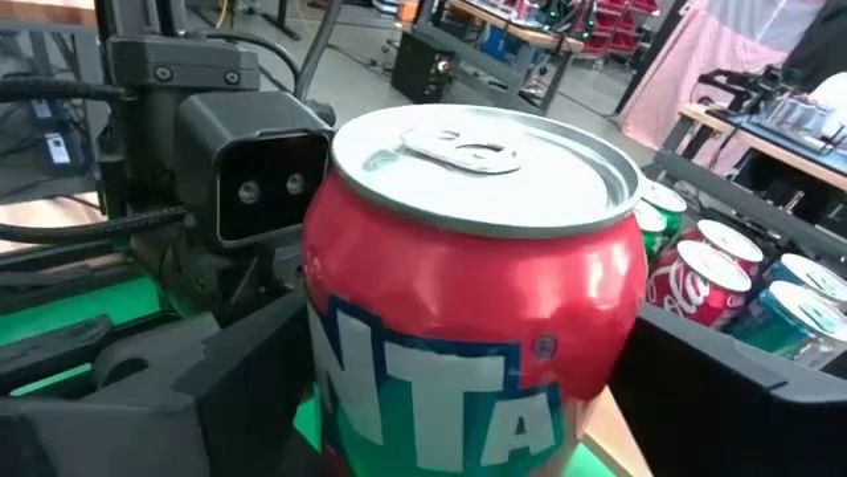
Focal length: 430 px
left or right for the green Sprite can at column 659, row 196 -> right
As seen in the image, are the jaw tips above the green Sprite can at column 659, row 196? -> no
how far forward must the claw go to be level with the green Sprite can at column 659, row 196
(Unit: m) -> 0.282
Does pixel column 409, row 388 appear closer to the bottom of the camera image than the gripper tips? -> yes
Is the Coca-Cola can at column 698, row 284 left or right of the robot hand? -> right
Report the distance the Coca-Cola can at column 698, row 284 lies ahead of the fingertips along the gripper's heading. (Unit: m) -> 0.176
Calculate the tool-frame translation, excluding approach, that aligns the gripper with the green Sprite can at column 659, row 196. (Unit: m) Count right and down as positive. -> (0.207, 0.049)
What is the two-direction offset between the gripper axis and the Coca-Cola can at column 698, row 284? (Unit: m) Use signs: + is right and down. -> (0.186, 0.084)
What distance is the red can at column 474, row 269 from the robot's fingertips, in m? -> 0.048
